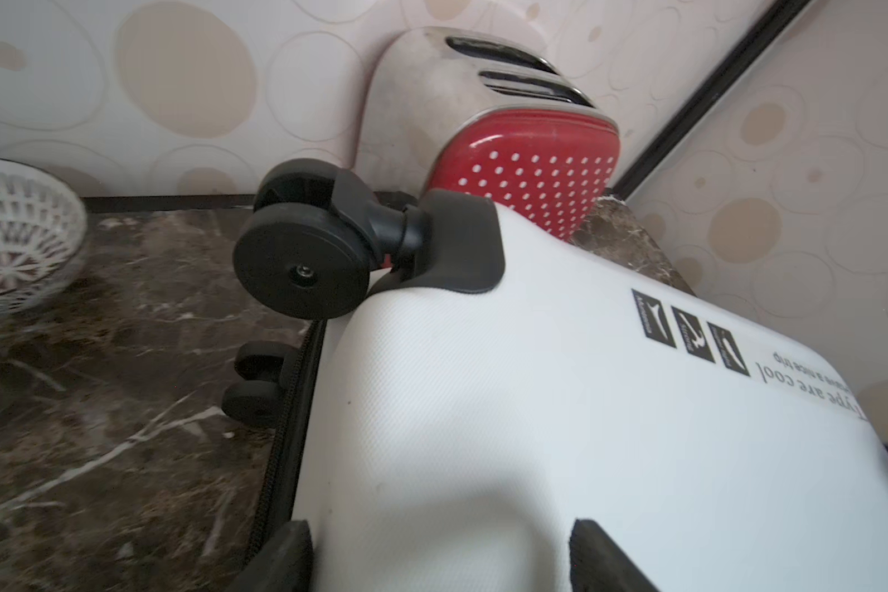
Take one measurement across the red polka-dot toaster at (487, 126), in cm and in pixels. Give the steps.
True size ~ 26.5 cm
Endpoints: (368, 95), (616, 161)
Size in the image = sqrt((616 - 368)**2 + (161 - 95)**2) = 257 px
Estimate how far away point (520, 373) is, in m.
0.125
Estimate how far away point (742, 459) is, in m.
0.161
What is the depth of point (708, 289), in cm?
72.2
